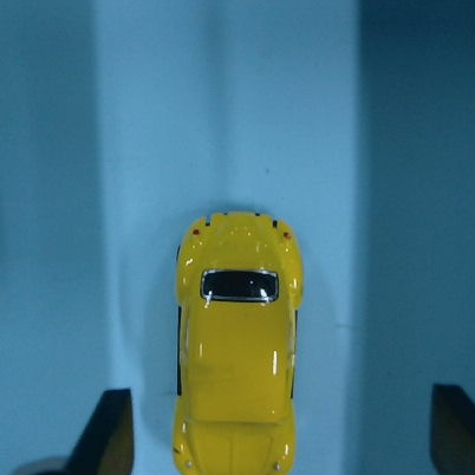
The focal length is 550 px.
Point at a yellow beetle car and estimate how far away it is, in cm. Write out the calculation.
Pixel: (238, 259)
Edges: (178, 345), (294, 348)
Size in pixels = √((294 − 178)² + (348 − 345)²) = 116 px
Physical size ≈ 4.2 cm
Depth = focal length × physical size ÷ size in pixels = 550 × 4.2 ÷ 116 = 19.9 cm
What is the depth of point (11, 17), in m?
0.215
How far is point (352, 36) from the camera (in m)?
0.219
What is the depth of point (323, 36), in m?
0.219
